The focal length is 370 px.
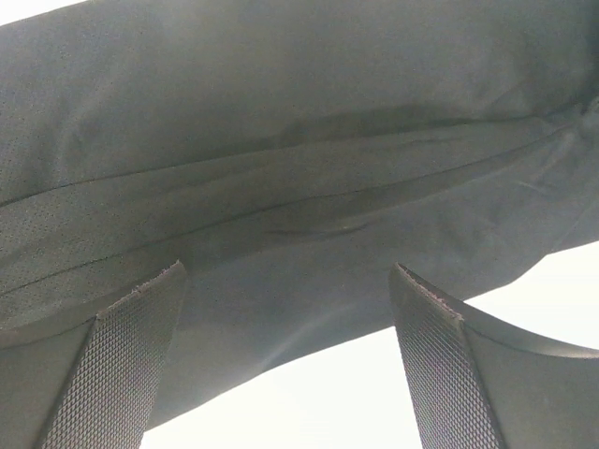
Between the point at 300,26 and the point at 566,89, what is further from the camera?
the point at 566,89

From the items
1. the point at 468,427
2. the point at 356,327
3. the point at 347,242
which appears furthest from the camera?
the point at 356,327

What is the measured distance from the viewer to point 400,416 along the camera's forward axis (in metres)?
0.26

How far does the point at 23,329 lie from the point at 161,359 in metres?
0.05

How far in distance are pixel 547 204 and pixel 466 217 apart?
6.0 cm

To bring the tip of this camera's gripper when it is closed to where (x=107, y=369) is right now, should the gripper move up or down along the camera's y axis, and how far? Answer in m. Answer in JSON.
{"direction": "down", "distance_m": 0.019}

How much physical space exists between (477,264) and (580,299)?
109 mm

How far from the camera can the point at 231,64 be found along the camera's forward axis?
0.16 meters

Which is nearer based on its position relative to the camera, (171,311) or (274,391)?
(171,311)

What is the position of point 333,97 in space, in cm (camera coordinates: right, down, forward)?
(1.6, -6.2, 17.6)

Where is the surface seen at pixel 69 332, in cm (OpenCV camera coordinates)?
(-5.0, 2.3, 8.0)

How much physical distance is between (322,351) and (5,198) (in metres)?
0.18

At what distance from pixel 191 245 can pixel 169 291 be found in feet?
0.17

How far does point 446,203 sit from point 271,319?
0.12 meters

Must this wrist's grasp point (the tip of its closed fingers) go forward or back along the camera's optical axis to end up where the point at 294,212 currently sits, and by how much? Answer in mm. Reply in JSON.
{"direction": "forward", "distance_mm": 40}

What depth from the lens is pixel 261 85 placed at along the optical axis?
0.17 meters

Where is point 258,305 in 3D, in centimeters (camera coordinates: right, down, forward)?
(-2.2, 4.2, 20.1)

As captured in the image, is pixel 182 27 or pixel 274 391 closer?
pixel 182 27

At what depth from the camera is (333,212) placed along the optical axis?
0.20 meters

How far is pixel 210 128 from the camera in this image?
16.6 cm

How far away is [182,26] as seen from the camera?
0.15 metres

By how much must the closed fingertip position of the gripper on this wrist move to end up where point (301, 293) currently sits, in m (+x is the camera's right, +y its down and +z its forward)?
(0.007, 0.020, 0.057)

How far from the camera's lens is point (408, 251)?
0.706 ft

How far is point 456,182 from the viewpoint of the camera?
209mm

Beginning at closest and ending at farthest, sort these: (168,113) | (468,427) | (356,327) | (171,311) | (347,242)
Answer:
(468,427) → (171,311) → (168,113) → (347,242) → (356,327)

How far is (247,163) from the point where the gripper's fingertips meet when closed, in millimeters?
57

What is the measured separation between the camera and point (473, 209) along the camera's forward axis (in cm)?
21.8
